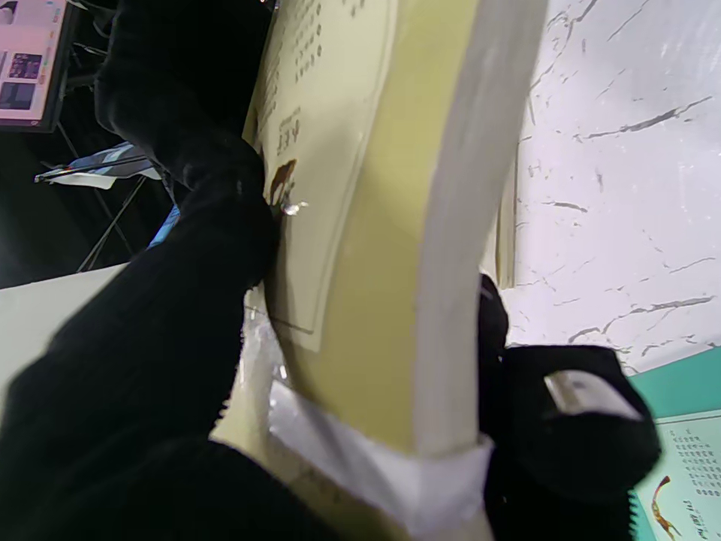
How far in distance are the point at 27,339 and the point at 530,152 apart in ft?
3.70

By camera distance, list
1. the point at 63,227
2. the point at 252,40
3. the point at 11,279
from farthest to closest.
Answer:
the point at 63,227, the point at 11,279, the point at 252,40

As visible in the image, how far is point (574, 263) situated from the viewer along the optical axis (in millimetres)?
279

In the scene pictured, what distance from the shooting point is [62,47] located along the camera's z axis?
828 mm

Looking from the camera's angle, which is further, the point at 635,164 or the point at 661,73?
the point at 635,164

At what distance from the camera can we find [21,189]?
3.07 metres

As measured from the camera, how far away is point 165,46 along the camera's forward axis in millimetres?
156

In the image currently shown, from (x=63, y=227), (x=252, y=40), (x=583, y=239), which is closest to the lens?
(x=252, y=40)

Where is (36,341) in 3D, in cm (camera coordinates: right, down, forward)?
(-73.2, 16.1, 94.2)

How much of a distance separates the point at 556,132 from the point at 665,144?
92 mm

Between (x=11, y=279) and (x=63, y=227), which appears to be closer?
(x=11, y=279)

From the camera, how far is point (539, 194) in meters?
0.31

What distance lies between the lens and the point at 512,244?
37.1cm

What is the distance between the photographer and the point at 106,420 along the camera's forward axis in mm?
56

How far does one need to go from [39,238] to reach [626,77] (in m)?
3.93

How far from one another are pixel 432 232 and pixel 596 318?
0.26 m

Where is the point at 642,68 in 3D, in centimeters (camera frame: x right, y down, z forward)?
(13.3, -9.5, 19.0)

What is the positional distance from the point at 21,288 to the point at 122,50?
1242mm

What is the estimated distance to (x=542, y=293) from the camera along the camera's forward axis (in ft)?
1.09

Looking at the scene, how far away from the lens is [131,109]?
0.15 m

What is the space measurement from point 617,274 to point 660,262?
35 mm

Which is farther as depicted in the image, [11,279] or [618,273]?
[11,279]

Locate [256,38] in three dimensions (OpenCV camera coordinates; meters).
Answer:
(-0.042, -0.094, 0.171)
